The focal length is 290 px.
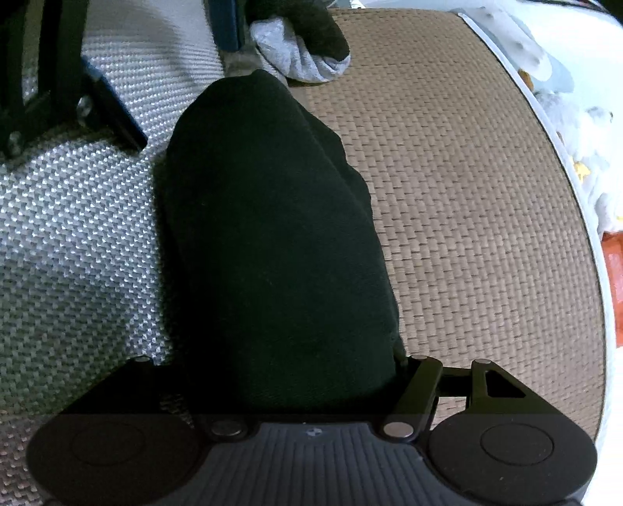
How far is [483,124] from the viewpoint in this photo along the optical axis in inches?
12.60

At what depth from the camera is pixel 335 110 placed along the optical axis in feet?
1.097

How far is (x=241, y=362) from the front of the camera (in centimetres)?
8.2

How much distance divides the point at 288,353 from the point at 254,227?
4.0cm

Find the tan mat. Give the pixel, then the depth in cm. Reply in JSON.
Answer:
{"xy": [467, 202], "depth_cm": 33.4}

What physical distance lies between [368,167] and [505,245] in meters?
0.213

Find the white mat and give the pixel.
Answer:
(78, 218)

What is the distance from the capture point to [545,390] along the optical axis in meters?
0.343

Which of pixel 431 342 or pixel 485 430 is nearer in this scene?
pixel 485 430

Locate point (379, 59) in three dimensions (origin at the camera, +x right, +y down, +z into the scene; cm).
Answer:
(9.5, -30.8, 32.5)

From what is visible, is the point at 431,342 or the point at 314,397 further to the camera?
the point at 431,342

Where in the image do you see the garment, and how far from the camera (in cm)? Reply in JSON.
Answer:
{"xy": [272, 241], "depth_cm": 9.0}

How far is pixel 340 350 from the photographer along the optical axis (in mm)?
86

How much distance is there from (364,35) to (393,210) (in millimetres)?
281

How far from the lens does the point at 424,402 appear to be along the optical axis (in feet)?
0.222

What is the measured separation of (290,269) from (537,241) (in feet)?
1.340

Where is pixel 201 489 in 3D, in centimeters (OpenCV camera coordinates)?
(-1.8, 3.5, 3.6)

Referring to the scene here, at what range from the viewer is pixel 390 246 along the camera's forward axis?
345mm

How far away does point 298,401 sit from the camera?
0.267 feet

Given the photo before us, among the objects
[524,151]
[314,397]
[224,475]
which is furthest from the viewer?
[524,151]
